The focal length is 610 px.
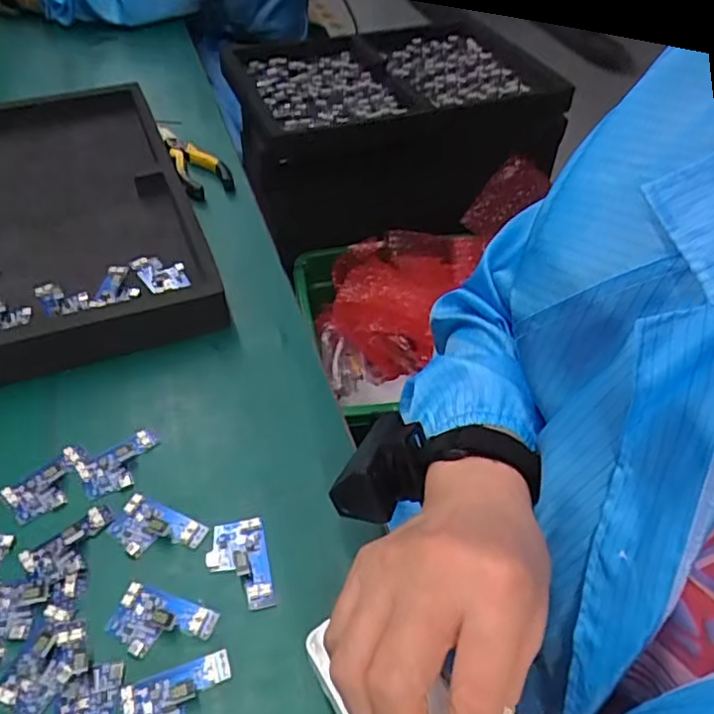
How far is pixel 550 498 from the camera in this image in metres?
0.29

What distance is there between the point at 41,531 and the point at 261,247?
45.3cm

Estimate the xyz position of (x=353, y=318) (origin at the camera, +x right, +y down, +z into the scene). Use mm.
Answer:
(-4, -47, 748)

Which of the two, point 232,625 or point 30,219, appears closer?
point 232,625

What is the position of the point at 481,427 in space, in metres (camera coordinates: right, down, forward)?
(0.068, 0.039, 0.332)

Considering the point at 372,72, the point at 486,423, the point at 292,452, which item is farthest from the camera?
the point at 372,72

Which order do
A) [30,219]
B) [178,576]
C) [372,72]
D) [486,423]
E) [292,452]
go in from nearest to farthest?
1. [486,423]
2. [178,576]
3. [292,452]
4. [30,219]
5. [372,72]

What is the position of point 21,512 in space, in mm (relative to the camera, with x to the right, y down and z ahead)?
(-225, 104, 405)

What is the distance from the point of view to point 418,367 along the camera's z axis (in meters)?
0.76

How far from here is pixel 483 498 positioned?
285 millimetres

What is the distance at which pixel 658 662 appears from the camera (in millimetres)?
266

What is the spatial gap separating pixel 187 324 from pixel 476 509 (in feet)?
1.05

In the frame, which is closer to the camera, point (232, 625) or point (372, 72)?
point (232, 625)

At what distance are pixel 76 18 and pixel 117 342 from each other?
0.73 meters

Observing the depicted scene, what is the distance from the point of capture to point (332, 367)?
77.4 centimetres

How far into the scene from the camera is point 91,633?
13.84 inches

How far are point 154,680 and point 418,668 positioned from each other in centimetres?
19.9

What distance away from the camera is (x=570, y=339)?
295 millimetres

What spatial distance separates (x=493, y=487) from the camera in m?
0.29

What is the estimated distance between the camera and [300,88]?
0.85m

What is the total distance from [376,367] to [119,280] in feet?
1.14

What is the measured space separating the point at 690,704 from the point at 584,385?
5.24 inches

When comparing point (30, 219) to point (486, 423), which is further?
point (30, 219)
